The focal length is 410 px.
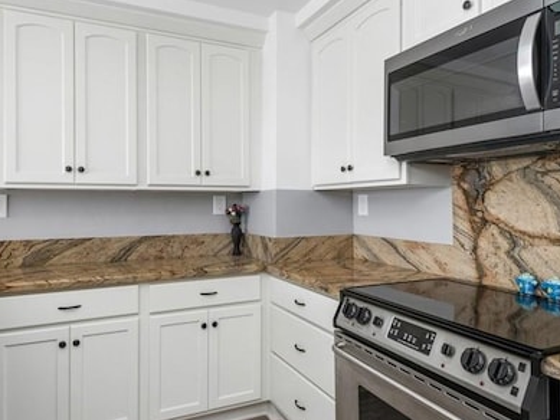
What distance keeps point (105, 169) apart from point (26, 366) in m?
1.04

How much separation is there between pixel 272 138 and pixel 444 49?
48.2 inches

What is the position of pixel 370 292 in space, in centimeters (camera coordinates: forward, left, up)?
(176, -37, -33)

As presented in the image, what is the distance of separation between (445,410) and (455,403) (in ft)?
0.15

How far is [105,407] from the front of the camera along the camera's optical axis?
6.84 ft

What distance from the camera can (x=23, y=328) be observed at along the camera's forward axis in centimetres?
190

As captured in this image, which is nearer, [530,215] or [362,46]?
[530,215]

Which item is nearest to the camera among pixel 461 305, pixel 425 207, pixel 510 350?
pixel 510 350

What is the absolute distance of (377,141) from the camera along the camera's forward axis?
205 cm

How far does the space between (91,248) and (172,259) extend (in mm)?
499

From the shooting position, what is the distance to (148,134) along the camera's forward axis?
7.76ft

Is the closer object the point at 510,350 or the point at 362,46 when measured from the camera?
the point at 510,350

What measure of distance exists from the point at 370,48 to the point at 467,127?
0.79 m

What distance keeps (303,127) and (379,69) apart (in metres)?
0.73

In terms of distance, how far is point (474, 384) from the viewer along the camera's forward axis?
121 centimetres

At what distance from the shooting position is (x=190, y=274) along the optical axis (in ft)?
7.31

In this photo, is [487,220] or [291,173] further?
[291,173]

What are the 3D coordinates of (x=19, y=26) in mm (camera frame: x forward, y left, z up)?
(2022, 1359, 958)

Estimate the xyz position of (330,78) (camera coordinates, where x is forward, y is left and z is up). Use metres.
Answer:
(2.43, -0.29, 0.78)

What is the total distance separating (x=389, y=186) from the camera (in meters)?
2.12

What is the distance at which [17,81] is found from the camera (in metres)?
2.04

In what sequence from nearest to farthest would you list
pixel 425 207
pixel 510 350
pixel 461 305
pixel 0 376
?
1. pixel 510 350
2. pixel 461 305
3. pixel 0 376
4. pixel 425 207

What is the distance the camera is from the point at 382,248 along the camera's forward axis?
8.44ft
